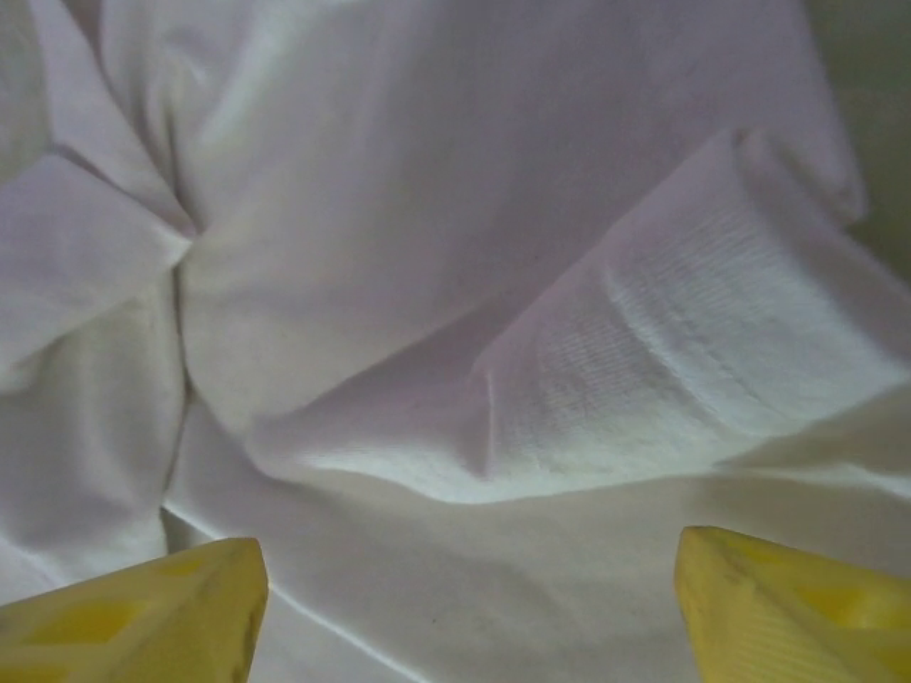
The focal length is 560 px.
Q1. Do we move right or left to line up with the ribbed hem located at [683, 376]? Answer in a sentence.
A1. To grasp the ribbed hem located at [683, 376], the jaws have to slide right.

